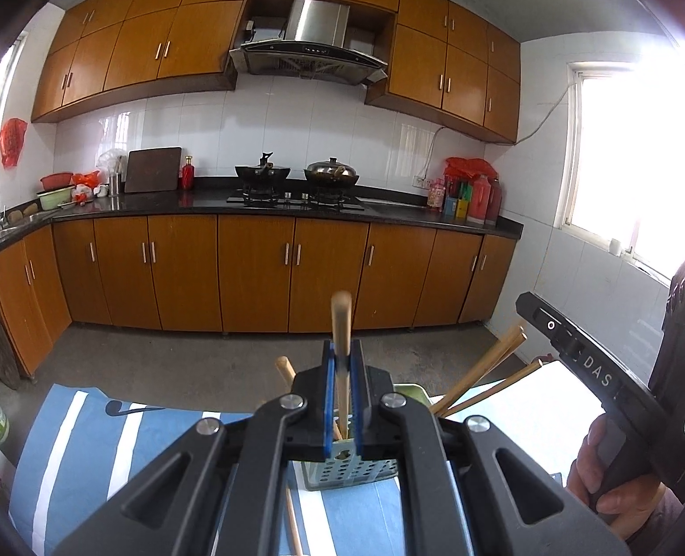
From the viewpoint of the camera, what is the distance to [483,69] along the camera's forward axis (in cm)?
129.6

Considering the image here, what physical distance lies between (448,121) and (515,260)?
3.693 ft

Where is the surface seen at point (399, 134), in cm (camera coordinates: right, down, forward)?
(41.3, -104.5, 175.7)

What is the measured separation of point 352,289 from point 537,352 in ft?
4.44

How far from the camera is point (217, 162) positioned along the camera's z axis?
5.061 ft

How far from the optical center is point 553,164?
4.270 feet

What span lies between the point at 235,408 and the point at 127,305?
2.914 feet

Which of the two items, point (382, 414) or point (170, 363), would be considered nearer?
point (382, 414)

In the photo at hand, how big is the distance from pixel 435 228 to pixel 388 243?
0.30 meters

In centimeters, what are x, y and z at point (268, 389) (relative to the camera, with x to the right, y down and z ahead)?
(-35.4, 52.7, 118.0)

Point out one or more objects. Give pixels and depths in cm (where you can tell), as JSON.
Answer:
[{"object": "overexposed window", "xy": [630, 162]}, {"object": "perforated utensil holder", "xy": [349, 473], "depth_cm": 25.9}, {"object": "wall tiles", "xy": [299, 122], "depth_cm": 157.3}, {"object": "wooden chopstick", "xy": [342, 338], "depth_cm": 10.3}, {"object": "blue-and-white striped cloth", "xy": [78, 436]}]

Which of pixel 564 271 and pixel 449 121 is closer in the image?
pixel 564 271

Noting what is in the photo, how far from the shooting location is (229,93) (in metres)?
1.37

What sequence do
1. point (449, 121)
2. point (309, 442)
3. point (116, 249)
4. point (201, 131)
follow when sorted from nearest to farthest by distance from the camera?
point (309, 442)
point (116, 249)
point (201, 131)
point (449, 121)

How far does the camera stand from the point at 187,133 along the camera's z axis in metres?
1.40

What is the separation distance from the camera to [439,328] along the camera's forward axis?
1.89 m

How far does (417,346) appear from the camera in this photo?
166.4 centimetres

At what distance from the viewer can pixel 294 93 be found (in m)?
1.48
